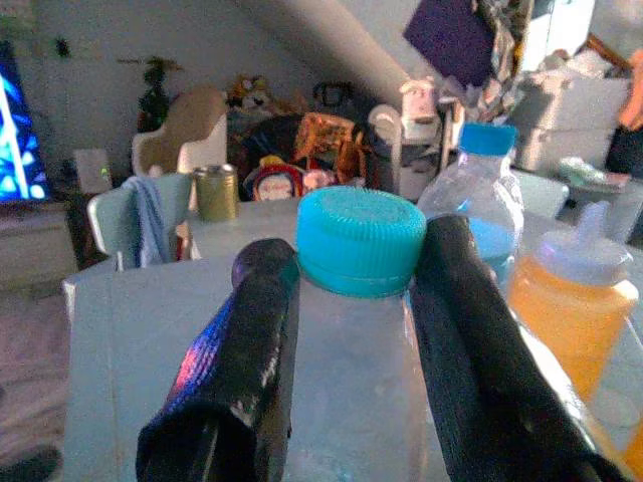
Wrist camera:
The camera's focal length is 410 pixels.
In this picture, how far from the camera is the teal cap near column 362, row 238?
89 millimeters
